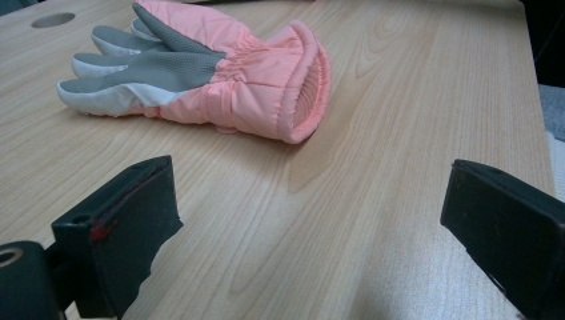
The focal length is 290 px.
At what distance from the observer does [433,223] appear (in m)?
0.142

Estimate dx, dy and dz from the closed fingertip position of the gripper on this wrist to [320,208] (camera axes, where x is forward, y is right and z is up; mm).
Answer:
(38, 10, -18)

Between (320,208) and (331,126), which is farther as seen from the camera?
(331,126)

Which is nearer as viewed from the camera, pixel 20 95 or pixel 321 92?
pixel 321 92

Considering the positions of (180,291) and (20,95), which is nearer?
(180,291)

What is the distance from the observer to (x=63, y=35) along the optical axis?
12.95 inches

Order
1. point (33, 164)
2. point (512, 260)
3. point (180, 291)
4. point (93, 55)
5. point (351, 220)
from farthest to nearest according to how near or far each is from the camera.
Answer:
point (93, 55) > point (33, 164) > point (351, 220) > point (180, 291) > point (512, 260)

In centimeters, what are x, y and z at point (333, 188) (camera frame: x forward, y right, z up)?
(16.0, 2.8, -1.6)

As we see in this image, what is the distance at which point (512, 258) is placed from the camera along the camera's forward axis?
6.7cm

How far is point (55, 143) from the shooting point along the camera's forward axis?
0.197m

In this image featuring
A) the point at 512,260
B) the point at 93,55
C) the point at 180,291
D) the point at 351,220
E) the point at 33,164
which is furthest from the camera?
the point at 93,55

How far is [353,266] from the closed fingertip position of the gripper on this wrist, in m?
0.048

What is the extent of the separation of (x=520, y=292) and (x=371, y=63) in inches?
8.74

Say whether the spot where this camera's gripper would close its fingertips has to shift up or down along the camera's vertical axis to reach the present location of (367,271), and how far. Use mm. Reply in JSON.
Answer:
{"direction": "down", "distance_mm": 42}

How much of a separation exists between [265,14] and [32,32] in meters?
0.275

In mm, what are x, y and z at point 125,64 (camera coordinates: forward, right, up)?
(211, -115, 70)

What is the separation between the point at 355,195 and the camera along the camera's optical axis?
6.16 inches

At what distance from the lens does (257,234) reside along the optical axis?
14.3 cm

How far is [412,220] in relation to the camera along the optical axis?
0.144m

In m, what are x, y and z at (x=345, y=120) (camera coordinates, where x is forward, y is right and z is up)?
(0.201, 0.044, 0.028)

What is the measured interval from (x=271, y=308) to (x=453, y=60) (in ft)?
0.832

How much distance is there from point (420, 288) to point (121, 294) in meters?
0.113

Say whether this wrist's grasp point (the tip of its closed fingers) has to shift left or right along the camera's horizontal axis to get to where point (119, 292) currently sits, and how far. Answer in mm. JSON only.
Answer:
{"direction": "left", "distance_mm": 46}

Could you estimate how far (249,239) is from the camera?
0.141m

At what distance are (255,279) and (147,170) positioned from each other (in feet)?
0.241

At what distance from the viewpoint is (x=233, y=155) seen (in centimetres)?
18.1
